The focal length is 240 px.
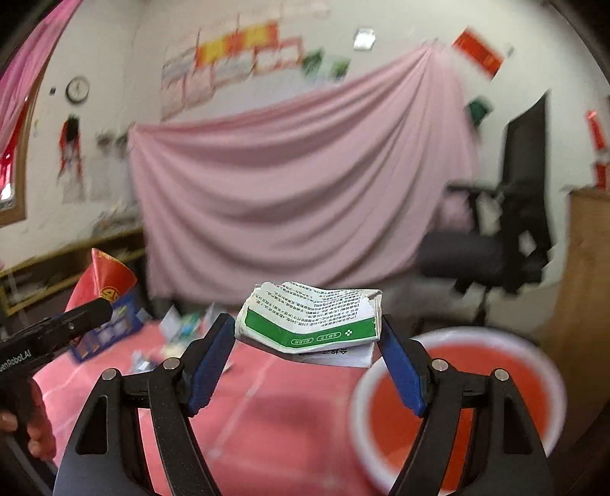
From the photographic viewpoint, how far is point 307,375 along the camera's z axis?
26.0 centimetres

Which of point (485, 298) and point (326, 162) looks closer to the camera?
point (485, 298)

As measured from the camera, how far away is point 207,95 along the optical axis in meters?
1.021

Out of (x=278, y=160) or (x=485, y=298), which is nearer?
(x=485, y=298)

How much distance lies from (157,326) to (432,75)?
148.9cm

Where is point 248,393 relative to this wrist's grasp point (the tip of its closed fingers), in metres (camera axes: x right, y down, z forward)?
(-0.064, 0.122, 0.102)

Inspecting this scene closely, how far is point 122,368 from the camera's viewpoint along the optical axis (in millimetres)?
256

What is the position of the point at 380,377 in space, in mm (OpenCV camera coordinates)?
(102, 160, 264)

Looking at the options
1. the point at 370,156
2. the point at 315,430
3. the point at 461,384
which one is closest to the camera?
the point at 461,384

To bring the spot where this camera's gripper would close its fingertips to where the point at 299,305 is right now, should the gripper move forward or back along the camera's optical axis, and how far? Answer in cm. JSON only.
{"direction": "back", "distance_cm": 1.9}

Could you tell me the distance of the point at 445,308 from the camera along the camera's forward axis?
1.102 m

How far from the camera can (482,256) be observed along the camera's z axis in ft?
1.609

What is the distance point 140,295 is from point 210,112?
128.9 centimetres

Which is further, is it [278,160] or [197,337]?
[278,160]

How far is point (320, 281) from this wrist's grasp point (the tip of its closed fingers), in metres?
0.971

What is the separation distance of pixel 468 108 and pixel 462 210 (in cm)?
54.1

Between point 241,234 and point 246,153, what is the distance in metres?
0.395

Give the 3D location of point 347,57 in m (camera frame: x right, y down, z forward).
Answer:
(0.233, -1.022, 0.874)

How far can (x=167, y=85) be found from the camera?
3.345 ft

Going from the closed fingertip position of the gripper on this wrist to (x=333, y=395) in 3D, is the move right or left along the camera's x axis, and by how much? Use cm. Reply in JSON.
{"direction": "right", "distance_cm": 3.2}

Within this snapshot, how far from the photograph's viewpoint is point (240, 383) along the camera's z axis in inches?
9.91

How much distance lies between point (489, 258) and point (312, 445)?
0.600 m

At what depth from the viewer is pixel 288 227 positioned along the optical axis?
1085mm

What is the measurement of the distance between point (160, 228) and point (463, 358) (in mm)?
1368

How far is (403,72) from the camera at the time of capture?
0.823 m

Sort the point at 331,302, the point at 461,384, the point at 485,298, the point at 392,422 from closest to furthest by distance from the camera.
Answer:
the point at 461,384 < the point at 331,302 < the point at 392,422 < the point at 485,298

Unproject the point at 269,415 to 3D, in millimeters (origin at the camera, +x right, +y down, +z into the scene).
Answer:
(-34, 162, 195)
